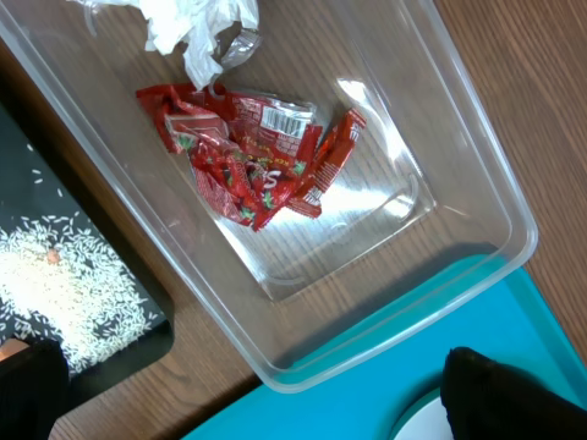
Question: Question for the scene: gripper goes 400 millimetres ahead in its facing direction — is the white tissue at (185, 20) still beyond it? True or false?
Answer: false

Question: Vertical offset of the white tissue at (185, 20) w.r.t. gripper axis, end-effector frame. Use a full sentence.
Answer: In the gripper frame, the white tissue at (185, 20)'s up/down displacement from the approach line is 76 millimetres up.

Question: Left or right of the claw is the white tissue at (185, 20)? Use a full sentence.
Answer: Relative to my fingers, the white tissue at (185, 20) is on my left.

